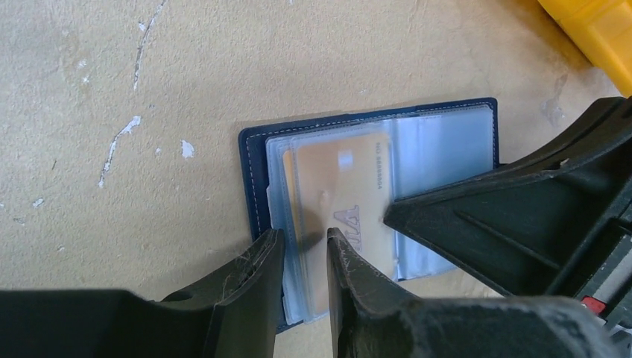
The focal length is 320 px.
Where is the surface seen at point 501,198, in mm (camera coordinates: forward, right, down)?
(152, 86, 8)

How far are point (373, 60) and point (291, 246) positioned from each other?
105 millimetres

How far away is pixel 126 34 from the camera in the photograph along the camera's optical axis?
0.12 meters

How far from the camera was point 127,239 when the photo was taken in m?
0.13

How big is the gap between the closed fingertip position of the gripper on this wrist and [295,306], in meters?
0.04

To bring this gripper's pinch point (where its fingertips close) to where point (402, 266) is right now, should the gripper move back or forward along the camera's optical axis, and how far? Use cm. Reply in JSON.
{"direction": "forward", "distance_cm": 4.1}

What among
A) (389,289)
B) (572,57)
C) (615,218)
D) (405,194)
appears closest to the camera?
(389,289)

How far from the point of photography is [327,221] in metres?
0.16

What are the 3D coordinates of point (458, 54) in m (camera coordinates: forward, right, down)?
(0.196, 0.085, -0.078)

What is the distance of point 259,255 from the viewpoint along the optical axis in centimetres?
10.4

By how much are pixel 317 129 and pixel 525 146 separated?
0.589ft

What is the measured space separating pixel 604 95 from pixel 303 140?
0.30 metres

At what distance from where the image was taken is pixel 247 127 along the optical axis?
142 mm

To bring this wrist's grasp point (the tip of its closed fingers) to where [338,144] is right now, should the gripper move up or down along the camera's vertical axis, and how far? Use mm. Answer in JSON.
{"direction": "up", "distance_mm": 44}

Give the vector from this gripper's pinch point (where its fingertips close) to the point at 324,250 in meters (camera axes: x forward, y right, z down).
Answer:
(0.015, 0.010, 0.010)

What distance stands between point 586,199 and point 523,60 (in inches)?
5.17

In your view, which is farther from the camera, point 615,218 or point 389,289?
point 615,218

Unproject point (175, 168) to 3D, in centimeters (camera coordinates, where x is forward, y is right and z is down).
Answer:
(13.2, -6.0, -0.5)

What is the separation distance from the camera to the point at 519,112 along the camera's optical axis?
233 mm

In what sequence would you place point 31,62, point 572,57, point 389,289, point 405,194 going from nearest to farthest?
point 389,289
point 31,62
point 405,194
point 572,57

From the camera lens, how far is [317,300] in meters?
0.17

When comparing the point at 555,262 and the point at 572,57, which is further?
the point at 572,57

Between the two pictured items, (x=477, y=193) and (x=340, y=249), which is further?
(x=477, y=193)

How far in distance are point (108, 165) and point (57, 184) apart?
0.02 meters

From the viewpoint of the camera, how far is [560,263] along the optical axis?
138mm

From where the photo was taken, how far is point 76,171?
11.6 centimetres

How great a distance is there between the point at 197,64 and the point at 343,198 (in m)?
0.09
